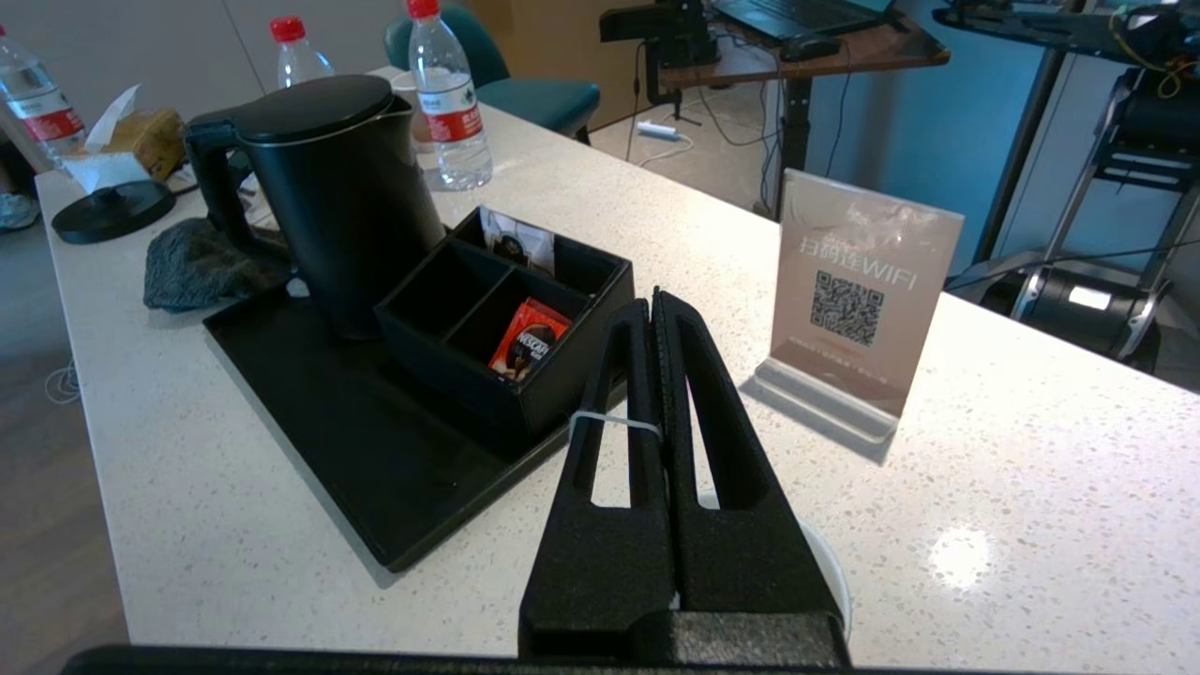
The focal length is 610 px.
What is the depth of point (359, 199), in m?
0.475
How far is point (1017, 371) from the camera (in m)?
0.428
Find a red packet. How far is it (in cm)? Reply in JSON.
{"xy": [539, 324], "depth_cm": 44.6}
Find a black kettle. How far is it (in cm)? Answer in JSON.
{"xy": [322, 139], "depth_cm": 43.8}
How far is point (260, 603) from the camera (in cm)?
36.5
